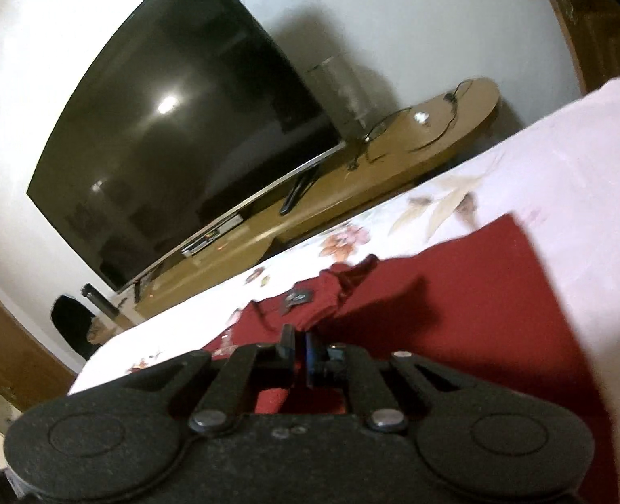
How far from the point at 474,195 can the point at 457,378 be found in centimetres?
28.6

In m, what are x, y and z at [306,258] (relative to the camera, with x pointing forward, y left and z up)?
(0.399, 0.004, -0.008)

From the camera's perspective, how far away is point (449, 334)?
0.193 metres

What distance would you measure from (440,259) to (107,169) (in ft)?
3.367

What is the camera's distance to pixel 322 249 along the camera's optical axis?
0.393 m

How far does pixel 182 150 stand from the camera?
31.38 inches

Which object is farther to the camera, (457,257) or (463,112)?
(463,112)

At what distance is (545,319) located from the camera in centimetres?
15.3

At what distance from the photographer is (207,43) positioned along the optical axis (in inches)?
24.20

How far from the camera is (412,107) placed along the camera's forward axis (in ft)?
2.895

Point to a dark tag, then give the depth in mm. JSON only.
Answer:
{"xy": [298, 298], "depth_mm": 322}

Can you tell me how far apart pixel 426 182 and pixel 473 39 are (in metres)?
0.817

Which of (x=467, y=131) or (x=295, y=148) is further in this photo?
(x=295, y=148)

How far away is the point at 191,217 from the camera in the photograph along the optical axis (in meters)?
0.928

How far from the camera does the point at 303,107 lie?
2.379ft

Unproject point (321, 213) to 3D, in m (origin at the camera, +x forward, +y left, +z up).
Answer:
(0.709, -0.028, 0.091)

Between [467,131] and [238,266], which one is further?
[238,266]

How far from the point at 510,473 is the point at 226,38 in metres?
0.861
